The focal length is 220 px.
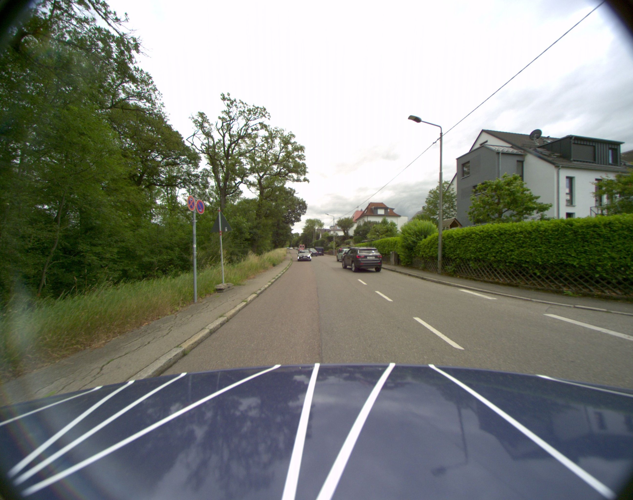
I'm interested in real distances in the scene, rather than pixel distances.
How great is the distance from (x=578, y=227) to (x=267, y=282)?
11.4 metres

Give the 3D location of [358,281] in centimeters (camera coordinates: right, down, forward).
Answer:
(201, 144, 1108)

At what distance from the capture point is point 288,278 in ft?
41.9

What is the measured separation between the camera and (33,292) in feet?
27.6

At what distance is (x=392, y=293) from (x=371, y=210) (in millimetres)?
51814

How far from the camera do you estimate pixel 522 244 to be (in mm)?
7871

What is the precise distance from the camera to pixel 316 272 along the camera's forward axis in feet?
50.7

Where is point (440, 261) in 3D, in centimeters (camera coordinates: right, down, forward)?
(632, 46, 1146)

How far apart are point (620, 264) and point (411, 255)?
9403 mm

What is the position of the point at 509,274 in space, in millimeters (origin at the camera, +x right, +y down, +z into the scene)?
(7141, 823, 8263)

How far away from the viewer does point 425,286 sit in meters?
9.52

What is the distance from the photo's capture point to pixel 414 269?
1463 centimetres

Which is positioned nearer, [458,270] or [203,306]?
[203,306]

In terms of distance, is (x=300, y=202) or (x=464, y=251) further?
(x=300, y=202)

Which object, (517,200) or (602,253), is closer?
(602,253)

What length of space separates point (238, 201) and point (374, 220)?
2936cm

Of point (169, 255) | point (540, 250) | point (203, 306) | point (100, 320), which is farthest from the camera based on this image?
point (169, 255)

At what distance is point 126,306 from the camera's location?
4.29 meters

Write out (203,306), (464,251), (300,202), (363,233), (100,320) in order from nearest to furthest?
(100,320) → (203,306) → (464,251) → (363,233) → (300,202)

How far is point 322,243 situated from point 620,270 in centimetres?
5884

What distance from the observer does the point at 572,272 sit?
271 inches

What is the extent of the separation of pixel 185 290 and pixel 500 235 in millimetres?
11112

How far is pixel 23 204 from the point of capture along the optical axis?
6.55 m
